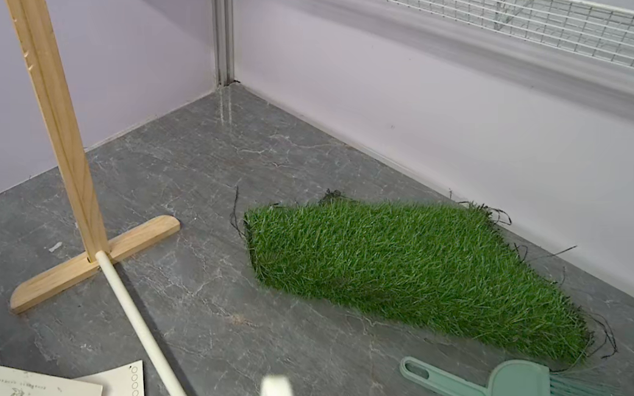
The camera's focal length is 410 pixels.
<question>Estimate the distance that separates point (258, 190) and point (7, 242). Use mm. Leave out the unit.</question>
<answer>367</answer>
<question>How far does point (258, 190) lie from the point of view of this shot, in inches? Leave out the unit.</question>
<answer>24.7</answer>
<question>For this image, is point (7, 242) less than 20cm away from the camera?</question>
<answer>No</answer>
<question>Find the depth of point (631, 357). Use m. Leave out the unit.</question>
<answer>0.505</answer>
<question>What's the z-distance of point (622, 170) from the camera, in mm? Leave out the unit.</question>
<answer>543</answer>
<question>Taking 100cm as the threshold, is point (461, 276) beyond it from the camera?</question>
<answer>No</answer>
